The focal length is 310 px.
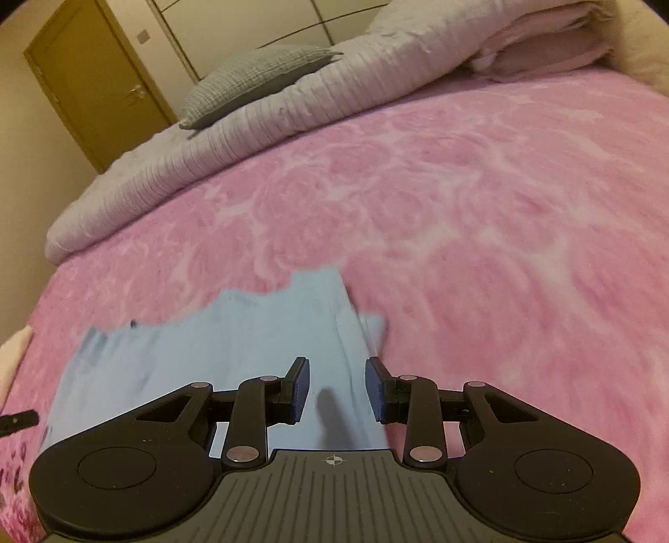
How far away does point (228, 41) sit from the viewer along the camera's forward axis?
1.25 meters

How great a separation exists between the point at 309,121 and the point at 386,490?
0.61 metres

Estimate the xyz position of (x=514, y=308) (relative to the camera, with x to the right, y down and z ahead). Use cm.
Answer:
(12.4, 1.3, 19.2)

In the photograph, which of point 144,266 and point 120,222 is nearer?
point 144,266

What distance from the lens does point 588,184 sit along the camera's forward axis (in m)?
0.23

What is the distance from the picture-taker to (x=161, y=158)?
0.60 meters

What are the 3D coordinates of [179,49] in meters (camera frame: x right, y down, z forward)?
(-0.901, -1.388, 1.227)

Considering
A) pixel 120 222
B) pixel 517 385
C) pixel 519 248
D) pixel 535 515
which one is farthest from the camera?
pixel 120 222

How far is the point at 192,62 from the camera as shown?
4.299 feet

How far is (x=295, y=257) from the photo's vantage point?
1.091 ft

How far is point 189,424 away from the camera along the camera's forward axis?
0.06m

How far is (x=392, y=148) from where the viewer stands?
15.85 inches

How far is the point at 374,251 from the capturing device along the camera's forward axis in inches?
11.41

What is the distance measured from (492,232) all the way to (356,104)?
0.41 metres

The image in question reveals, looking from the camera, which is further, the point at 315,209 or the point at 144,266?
the point at 144,266

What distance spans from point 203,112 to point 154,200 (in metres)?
0.24

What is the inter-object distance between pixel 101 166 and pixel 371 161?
7.439 ft
